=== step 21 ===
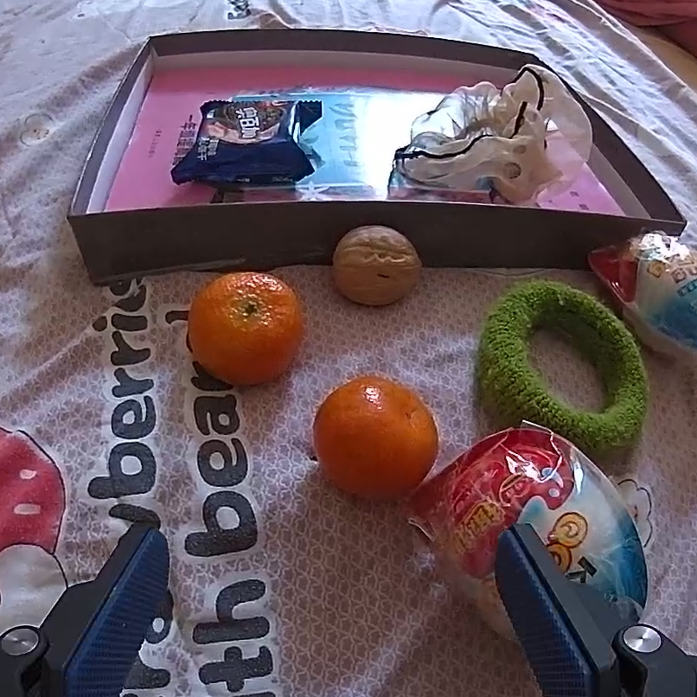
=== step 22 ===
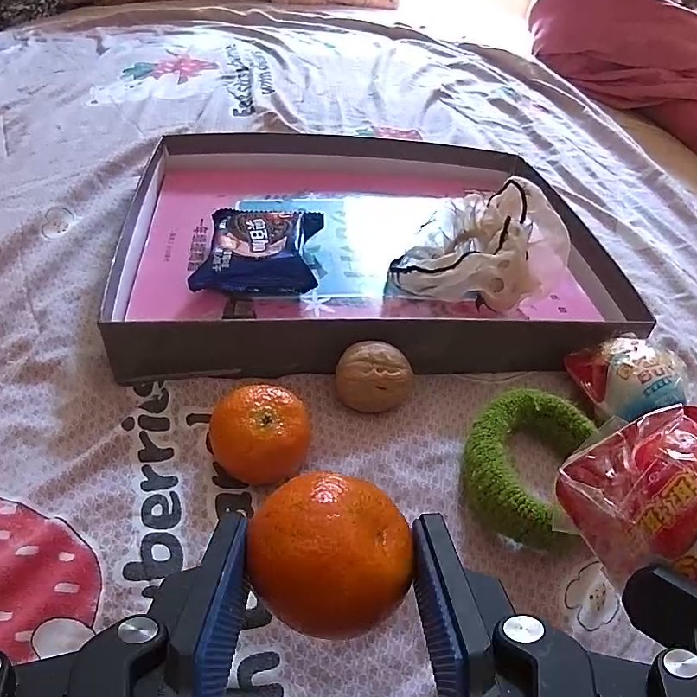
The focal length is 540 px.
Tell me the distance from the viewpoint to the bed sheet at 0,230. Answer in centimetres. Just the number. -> 30.1
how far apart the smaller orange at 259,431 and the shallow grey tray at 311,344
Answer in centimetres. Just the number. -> 6.0
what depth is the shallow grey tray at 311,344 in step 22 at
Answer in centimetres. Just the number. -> 24.3
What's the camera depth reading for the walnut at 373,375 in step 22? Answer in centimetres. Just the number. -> 22.9
